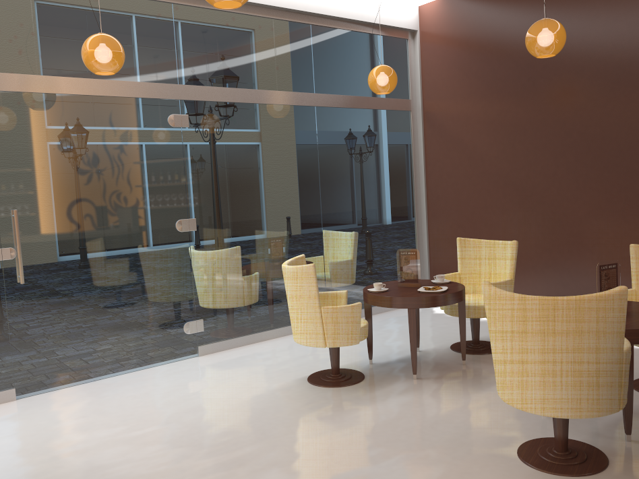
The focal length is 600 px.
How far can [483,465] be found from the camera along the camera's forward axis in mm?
3337

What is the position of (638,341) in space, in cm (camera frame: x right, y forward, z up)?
(184, 345, -58)

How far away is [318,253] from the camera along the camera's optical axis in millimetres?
6775

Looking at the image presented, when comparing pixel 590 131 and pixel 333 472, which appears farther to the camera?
pixel 590 131

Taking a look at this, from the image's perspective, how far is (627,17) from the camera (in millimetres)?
5466

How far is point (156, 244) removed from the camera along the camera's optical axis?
220 inches

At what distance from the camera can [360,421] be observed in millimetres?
4051

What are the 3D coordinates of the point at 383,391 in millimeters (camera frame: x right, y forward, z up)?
(489, 4602, -1169)

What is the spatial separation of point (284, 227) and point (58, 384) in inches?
106

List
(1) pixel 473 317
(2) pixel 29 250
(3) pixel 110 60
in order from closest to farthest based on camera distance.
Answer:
(3) pixel 110 60, (2) pixel 29 250, (1) pixel 473 317

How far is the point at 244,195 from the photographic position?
615 centimetres

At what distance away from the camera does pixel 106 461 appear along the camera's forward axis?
3.65 m

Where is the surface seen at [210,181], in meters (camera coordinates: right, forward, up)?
(-1.08, 5.91, 0.57)

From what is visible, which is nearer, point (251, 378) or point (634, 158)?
point (251, 378)

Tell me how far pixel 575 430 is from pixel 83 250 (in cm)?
407

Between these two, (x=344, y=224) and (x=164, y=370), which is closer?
(x=164, y=370)

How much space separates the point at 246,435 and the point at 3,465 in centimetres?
148

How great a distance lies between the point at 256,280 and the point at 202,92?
6.50 feet

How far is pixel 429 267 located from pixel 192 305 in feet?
10.9

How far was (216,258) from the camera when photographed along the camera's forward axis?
5.98 metres

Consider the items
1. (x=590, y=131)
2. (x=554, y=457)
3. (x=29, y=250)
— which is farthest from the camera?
(x=590, y=131)

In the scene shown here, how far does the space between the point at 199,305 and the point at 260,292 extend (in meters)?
0.71

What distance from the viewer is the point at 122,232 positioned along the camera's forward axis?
539 cm
